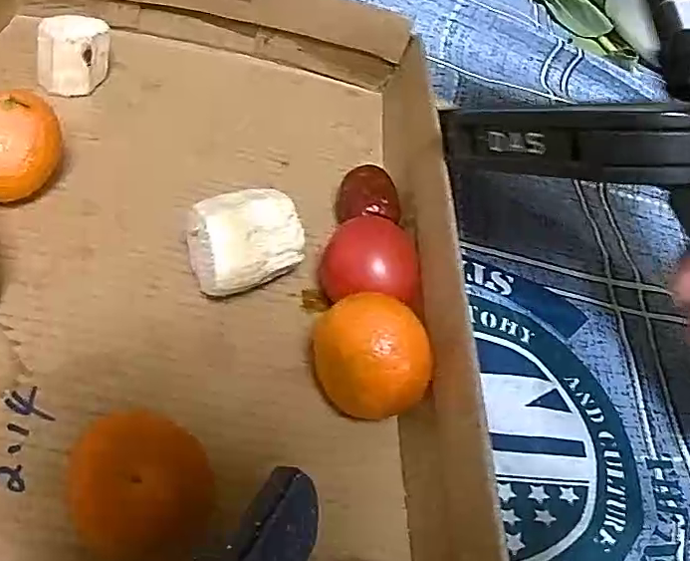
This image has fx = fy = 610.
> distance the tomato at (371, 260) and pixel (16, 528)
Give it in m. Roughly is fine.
Approx. 0.12 meters.
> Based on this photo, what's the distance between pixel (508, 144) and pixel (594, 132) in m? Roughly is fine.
Approx. 0.03 meters.
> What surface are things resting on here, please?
A cardboard box on a blue patterned cloth
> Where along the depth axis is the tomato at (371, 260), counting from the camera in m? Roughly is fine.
Approx. 0.18 meters.
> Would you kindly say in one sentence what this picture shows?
The picture shows a few fruits and some pale, chunky pieces spread out in a shallow cardboard box, with parts of a dark gripper in view.
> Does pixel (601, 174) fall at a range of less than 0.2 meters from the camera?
Yes.
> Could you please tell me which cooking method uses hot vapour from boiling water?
Steaming
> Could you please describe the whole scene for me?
An open cardboard box holds several orange citrus fruits, a shiny red tomato, a small wrinkled dark red item and two pale, chunky pieces. The box rests on a blue patterned cloth printed with lettering and stars. Dark gripper parts reach in from the right and the bottom edge.
